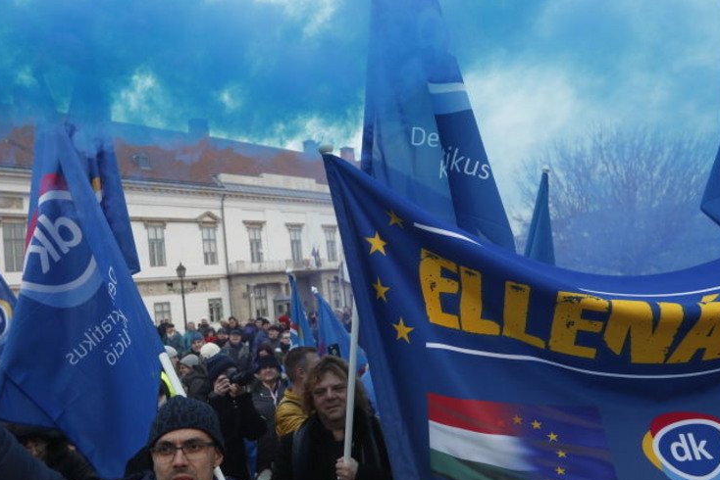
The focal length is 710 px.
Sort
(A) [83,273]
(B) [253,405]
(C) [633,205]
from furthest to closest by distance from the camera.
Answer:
1. (C) [633,205]
2. (B) [253,405]
3. (A) [83,273]

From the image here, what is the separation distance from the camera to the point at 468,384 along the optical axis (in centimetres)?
264

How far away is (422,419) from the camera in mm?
2647

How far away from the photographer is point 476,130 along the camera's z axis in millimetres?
3909

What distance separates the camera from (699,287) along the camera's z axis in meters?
2.73

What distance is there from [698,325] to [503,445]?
808 millimetres

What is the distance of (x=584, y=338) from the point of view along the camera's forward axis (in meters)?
2.60

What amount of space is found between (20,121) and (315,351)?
10.1 ft

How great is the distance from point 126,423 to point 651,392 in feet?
7.40

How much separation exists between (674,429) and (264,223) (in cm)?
4371

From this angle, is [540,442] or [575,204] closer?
[540,442]

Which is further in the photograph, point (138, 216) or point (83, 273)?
point (138, 216)

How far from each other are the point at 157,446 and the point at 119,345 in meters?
1.10

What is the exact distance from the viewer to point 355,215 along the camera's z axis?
278 cm

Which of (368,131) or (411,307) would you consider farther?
(368,131)

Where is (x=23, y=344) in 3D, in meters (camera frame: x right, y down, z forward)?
(-1.60, 0.50, 3.26)

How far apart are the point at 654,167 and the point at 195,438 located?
86.6ft

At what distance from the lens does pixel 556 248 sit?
88.1 feet

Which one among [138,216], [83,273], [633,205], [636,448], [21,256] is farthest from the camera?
[138,216]

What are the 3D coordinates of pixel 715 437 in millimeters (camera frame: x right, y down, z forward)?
(1248, 699, 2556)

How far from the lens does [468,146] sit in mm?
3899

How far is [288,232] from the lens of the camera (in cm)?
4602

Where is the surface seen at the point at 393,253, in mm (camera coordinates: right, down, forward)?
(128, 53, 2766)
